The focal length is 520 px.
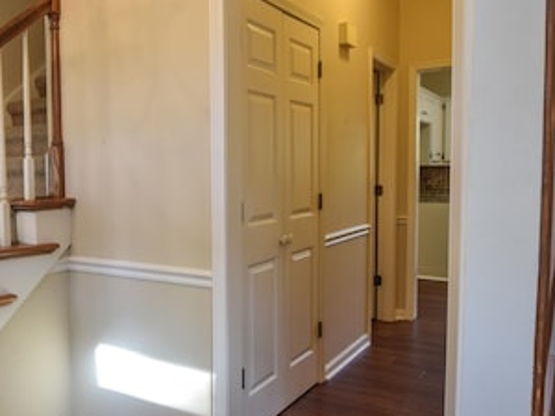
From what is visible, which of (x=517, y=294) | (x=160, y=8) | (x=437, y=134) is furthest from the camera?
(x=437, y=134)

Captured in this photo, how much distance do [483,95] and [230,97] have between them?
3.80ft

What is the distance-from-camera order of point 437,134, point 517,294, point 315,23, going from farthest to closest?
1. point 437,134
2. point 315,23
3. point 517,294

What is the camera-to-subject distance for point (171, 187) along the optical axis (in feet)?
6.81

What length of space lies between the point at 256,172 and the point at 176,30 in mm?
717

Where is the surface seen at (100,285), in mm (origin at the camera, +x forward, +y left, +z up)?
(2255, 806, -354)

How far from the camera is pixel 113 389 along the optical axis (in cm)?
225

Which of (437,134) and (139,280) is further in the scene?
(437,134)

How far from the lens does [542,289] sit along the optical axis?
3.24 ft

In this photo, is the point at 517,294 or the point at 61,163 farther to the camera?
the point at 61,163

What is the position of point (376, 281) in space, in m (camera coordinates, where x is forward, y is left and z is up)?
(4.58, -0.77, -0.61)

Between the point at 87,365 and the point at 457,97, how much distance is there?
1869mm

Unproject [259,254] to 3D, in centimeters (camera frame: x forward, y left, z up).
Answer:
(240, 10, -21)

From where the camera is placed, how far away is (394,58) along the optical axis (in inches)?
176

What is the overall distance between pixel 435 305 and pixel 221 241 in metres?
3.60

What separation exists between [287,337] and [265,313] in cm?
32

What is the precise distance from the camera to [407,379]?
3.30 meters

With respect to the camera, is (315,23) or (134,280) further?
(315,23)

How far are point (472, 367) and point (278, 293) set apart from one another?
5.45 feet

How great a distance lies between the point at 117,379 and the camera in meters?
2.24

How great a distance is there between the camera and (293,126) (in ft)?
9.05

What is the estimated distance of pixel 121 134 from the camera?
2.15 m

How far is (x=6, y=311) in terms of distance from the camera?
6.41ft
